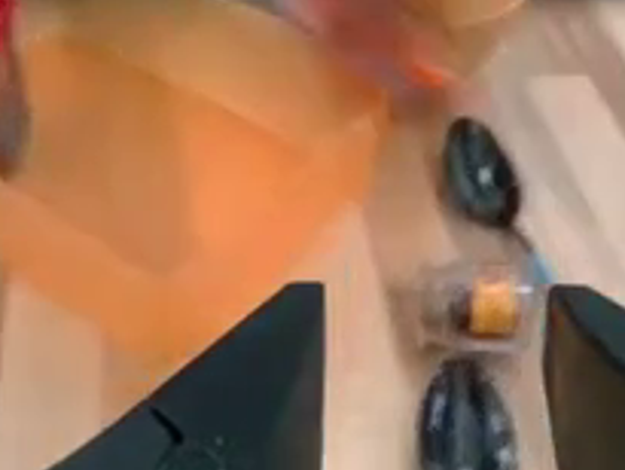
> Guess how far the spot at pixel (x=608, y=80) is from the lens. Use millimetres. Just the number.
645
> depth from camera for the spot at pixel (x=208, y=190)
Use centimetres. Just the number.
53.6
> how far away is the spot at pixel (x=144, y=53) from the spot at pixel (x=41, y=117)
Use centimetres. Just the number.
8.0
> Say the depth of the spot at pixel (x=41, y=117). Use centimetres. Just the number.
57.0
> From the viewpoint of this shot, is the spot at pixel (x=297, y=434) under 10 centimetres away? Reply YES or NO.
YES
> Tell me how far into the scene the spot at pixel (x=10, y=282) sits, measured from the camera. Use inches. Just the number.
18.9
